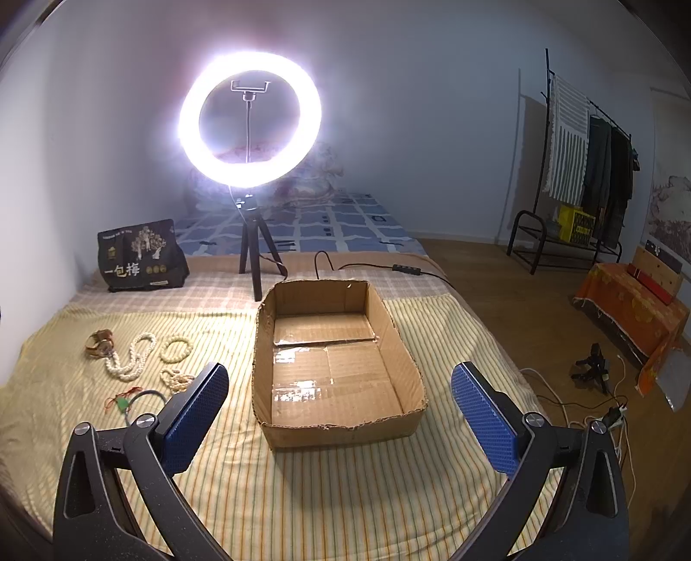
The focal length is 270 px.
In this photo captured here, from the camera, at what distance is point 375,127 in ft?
4.828

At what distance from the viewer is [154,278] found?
19.34 inches

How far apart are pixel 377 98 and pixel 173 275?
1575 mm

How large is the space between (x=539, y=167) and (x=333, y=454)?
2433 millimetres

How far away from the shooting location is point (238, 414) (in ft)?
0.899

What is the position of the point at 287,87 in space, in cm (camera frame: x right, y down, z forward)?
(-9.1, -34.7, 36.2)

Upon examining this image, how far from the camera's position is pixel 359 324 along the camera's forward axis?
430mm

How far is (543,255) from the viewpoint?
171.4 centimetres

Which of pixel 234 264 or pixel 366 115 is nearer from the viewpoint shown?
pixel 234 264

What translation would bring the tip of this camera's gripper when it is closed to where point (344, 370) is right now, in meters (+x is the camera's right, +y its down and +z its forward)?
(0.006, 0.076, 0.216)

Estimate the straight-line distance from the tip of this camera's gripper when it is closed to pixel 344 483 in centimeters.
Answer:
17.8

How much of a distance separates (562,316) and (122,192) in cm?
202.7

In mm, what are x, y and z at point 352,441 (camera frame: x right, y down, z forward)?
(13, 156, 236)

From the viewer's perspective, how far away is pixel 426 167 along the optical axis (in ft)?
5.317

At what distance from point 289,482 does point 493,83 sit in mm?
2302

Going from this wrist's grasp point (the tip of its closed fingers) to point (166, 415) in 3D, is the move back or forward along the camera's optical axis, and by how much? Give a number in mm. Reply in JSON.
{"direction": "back", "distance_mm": 64}

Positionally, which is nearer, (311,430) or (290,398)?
(311,430)

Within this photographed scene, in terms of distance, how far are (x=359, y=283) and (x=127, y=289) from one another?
545mm

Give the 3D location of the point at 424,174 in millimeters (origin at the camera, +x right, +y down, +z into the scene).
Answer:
(579, -771, 1649)

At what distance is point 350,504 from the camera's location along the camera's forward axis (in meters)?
0.190

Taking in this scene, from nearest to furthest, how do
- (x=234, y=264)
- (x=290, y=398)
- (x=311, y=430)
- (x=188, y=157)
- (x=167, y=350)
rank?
(x=311, y=430)
(x=290, y=398)
(x=167, y=350)
(x=188, y=157)
(x=234, y=264)

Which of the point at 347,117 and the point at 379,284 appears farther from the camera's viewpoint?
the point at 347,117

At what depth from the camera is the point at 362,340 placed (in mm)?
396

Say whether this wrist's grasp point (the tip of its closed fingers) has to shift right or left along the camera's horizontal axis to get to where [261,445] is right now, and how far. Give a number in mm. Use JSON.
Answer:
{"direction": "left", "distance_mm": 87}

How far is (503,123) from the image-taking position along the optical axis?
4.682 feet

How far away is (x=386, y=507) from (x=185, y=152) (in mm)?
600

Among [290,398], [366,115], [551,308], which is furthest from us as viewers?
[366,115]
